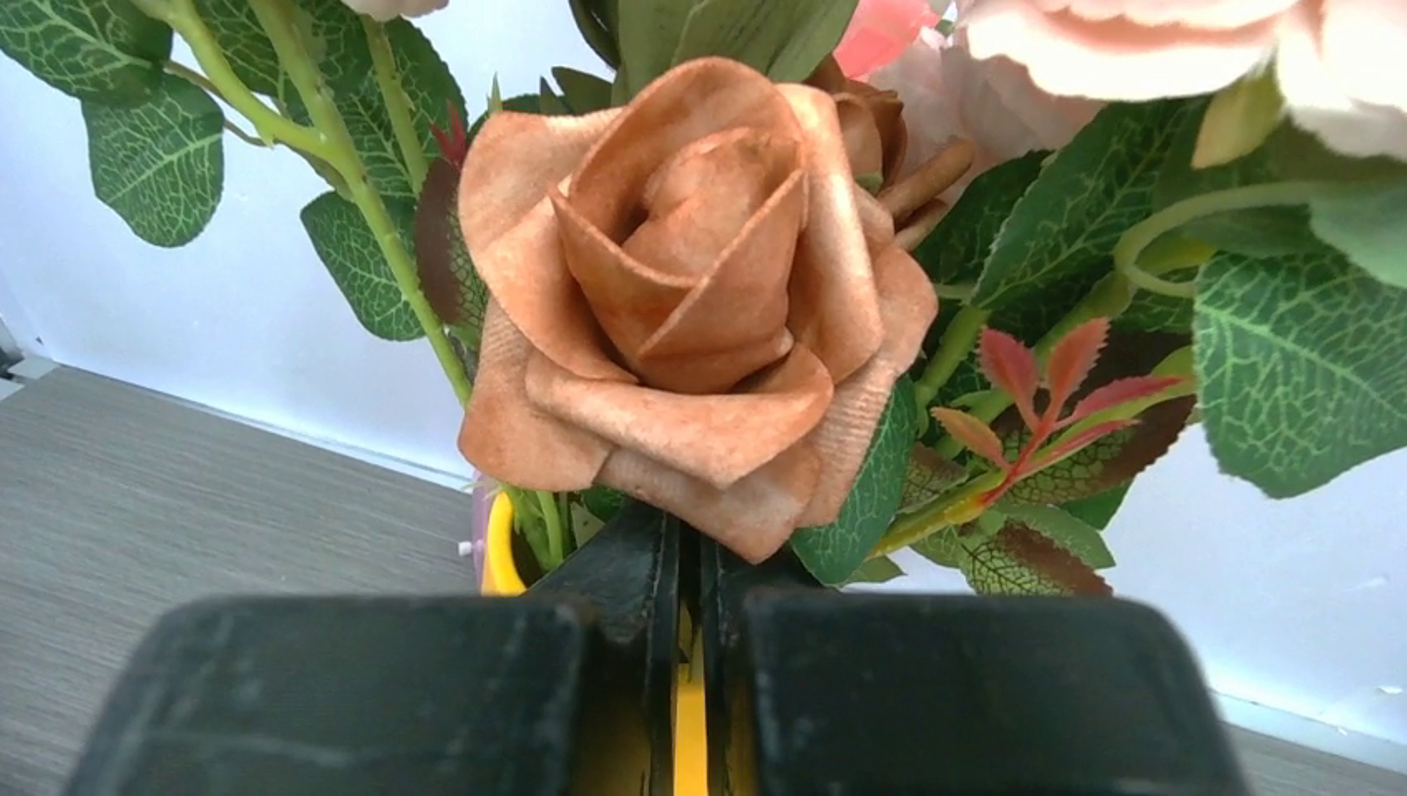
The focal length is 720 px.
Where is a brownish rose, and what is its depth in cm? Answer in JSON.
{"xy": [710, 314], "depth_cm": 7.6}
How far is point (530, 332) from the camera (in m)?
0.079
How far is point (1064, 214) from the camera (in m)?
0.089
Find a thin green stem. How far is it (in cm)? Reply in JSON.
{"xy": [389, 75], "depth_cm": 11.5}
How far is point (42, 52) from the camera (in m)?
0.115
